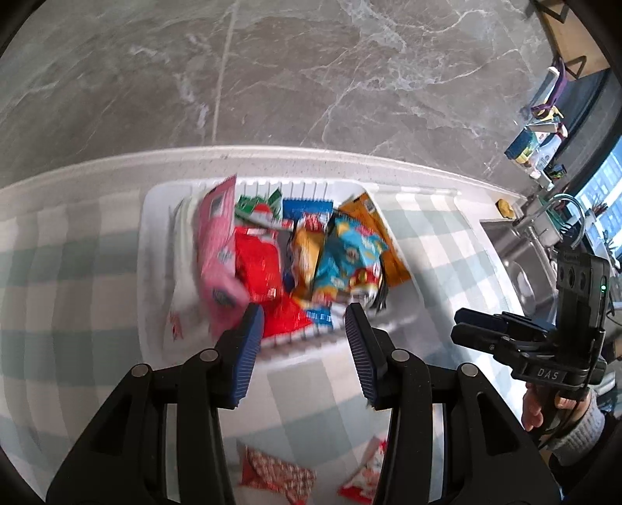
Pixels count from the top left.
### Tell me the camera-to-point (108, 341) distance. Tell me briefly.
About 14.7 cm.

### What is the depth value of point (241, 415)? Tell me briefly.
The depth is 15.8 cm.

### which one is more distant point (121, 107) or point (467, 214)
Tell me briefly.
Point (467, 214), I'd say.

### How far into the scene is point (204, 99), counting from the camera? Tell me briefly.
17.8 cm.

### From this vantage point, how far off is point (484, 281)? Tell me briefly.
Looks like 35.1 cm.

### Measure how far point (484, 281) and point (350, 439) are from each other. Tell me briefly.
Roughly 36.7 cm in a straight line.

